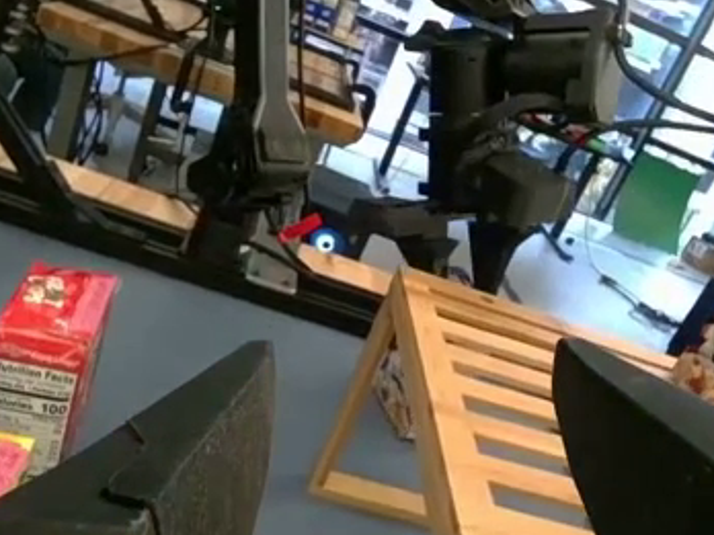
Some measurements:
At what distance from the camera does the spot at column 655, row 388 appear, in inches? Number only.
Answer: 3.3
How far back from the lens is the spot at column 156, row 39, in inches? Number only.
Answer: 61.3
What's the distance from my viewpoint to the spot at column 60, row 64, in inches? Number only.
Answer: 63.0
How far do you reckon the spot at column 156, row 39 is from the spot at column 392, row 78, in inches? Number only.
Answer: 119.1
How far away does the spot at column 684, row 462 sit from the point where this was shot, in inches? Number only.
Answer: 2.8
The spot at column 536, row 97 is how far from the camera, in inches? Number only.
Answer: 17.3
